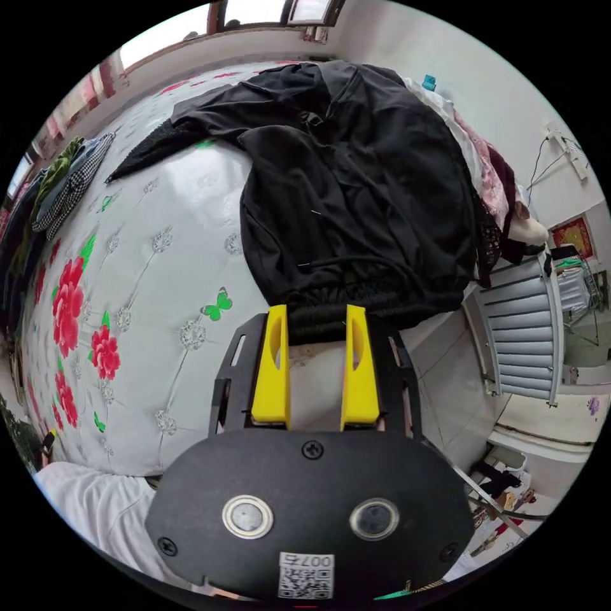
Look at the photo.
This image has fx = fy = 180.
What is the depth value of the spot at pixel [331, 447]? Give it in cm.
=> It's about 4.5cm away.
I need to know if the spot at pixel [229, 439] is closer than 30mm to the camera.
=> no
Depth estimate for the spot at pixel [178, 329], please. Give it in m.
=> I'd say 0.155m.
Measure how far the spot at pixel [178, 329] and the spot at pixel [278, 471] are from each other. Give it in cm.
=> Approximately 17.2cm.
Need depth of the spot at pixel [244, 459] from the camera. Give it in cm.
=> Somewhere near 4.1cm.
